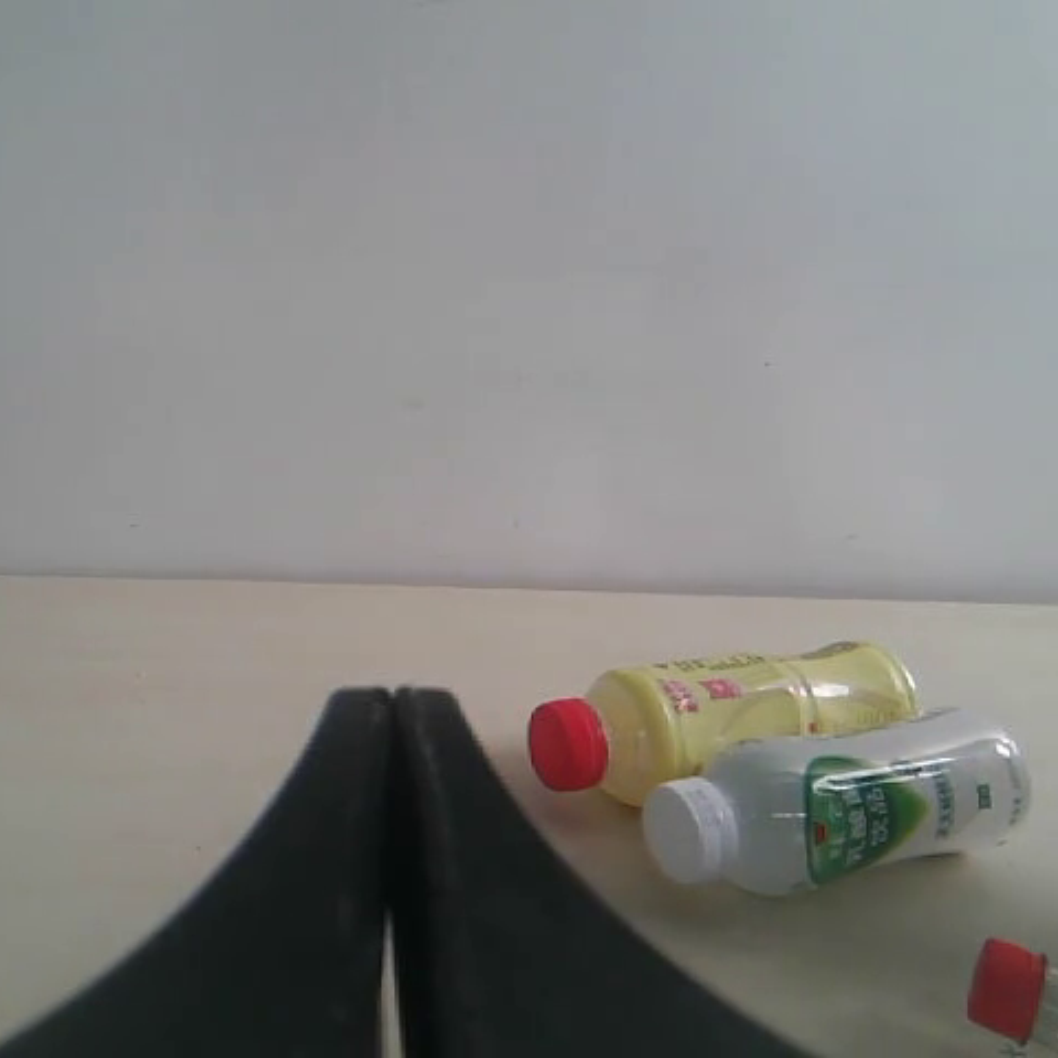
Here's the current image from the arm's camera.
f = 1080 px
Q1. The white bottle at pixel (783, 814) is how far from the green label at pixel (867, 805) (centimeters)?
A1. Roughly 4.0 centimeters in a straight line.

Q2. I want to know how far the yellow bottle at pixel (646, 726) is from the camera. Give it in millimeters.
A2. Its depth is about 489 millimeters.

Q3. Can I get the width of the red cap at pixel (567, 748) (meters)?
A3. I'd estimate 0.037 meters.

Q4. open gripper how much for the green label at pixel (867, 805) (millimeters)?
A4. Close to 40 millimeters.

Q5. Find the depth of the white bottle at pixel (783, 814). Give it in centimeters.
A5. Roughly 43.6 centimeters from the viewpoint.

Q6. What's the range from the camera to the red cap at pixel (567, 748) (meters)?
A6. About 0.491 meters.

